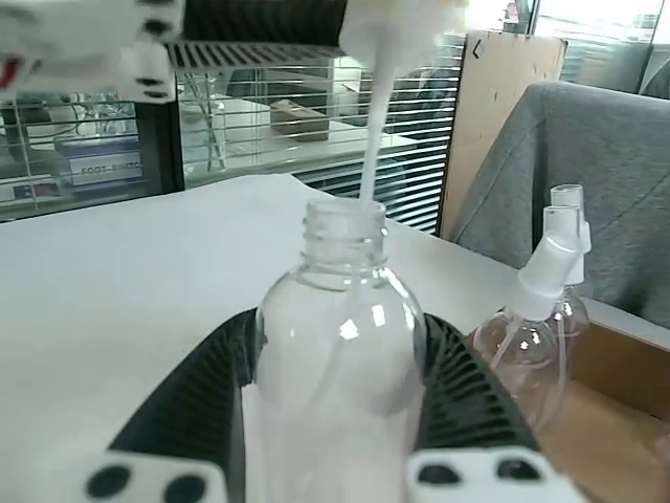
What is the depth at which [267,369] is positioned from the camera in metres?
0.12

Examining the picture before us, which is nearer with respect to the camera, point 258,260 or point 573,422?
point 573,422

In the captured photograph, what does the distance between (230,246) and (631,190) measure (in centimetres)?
40.4

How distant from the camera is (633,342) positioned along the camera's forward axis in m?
0.33

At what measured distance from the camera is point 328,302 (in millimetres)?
111

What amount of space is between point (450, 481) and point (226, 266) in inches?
16.69

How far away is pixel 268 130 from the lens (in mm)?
874

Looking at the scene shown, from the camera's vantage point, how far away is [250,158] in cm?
85.6

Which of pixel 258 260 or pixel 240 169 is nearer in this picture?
pixel 258 260

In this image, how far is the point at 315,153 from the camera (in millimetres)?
941

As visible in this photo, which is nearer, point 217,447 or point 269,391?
point 217,447

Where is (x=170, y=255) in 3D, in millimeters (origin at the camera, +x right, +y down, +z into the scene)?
(-180, 3, 491)

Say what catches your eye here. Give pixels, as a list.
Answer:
- clear bottle (337, 346)

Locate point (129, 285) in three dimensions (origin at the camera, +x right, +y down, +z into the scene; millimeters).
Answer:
(-195, 31, 430)

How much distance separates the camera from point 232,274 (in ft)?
1.52

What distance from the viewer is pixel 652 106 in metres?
0.42

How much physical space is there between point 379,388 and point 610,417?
29.1 cm
